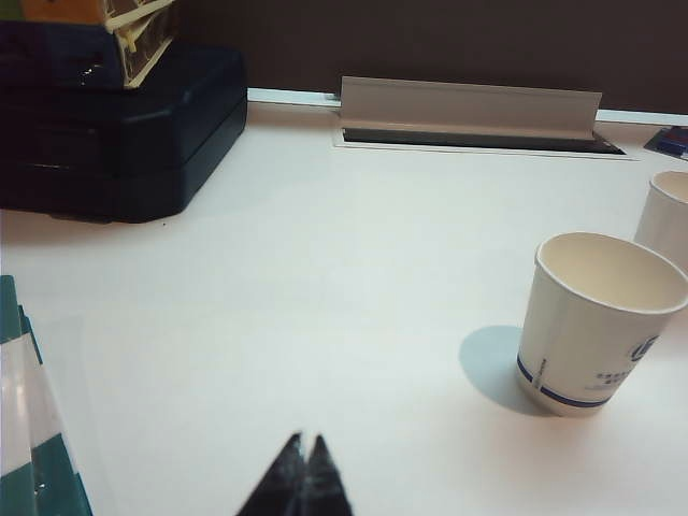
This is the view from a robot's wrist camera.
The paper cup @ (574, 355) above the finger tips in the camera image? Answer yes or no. Yes
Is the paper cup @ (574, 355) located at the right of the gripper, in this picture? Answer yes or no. Yes
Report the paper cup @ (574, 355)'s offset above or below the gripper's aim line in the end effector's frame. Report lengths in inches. Down by 3.3 inches
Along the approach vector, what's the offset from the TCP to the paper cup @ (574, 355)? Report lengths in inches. 5.1 inches
